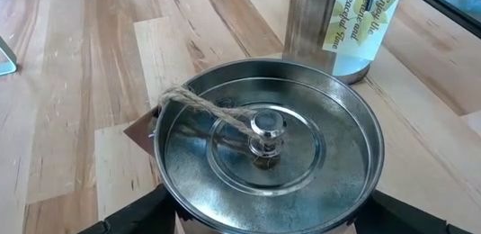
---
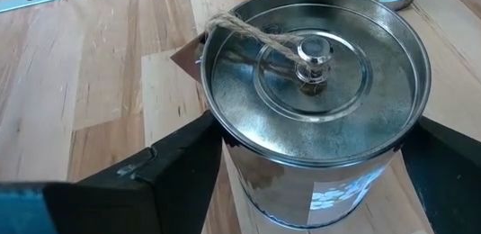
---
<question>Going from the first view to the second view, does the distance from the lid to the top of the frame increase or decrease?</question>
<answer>Decrease</answer>
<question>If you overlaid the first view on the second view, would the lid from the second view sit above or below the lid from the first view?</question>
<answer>Above</answer>
